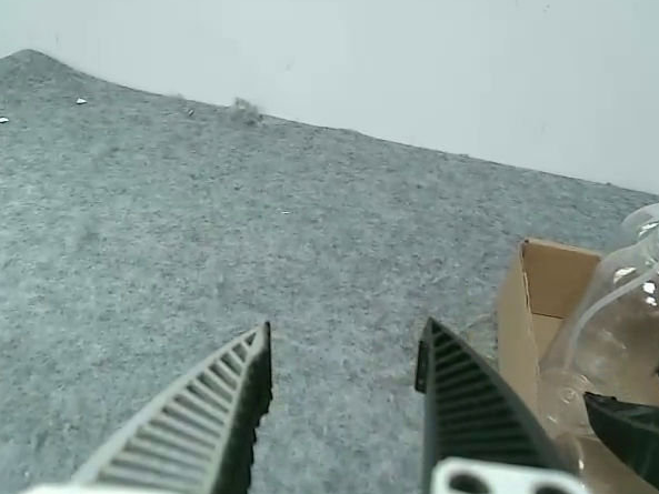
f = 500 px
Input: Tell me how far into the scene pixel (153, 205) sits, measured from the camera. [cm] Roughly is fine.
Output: 32
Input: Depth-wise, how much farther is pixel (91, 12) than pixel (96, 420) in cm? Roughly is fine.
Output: 21
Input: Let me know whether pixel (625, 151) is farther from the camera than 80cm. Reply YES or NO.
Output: NO.
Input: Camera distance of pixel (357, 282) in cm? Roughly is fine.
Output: 29
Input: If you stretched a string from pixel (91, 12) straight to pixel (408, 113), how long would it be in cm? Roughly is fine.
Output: 28
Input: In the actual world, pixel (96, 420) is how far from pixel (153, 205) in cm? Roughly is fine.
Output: 15
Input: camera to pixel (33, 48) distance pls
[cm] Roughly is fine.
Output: 45
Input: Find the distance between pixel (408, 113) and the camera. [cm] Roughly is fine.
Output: 44
